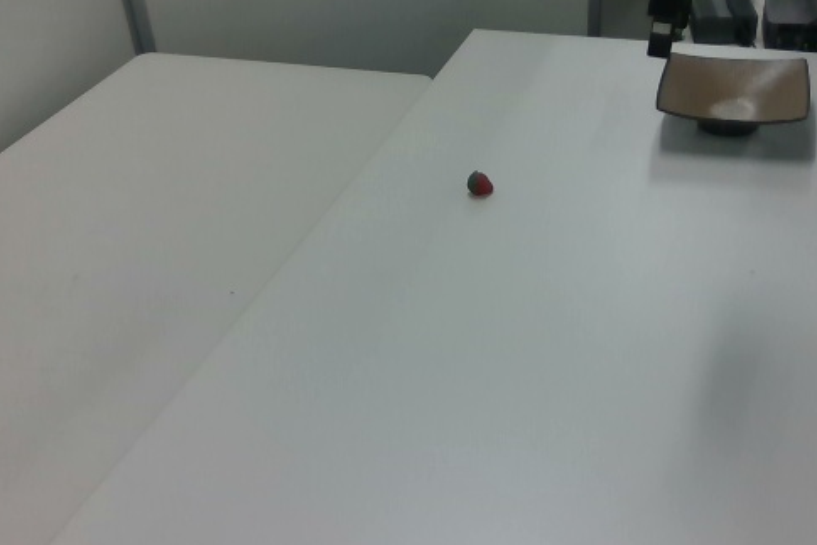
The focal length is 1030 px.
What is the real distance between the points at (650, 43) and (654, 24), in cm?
1.8
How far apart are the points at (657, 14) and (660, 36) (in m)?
0.031
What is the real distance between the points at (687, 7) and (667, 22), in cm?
10.2
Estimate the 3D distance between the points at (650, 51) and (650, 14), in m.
0.046
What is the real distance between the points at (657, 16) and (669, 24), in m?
0.022
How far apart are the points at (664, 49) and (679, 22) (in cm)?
10.0
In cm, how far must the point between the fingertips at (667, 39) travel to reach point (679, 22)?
4.3
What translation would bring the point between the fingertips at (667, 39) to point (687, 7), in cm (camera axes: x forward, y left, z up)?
1.8, -2.5, 3.8
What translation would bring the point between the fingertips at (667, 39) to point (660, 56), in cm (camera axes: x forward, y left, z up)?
-3.9, 1.6, -2.6
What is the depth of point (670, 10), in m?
0.944
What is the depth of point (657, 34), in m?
0.978
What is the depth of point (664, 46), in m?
0.982
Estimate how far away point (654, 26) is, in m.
0.982
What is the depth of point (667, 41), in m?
0.985
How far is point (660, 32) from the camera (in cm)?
97.6
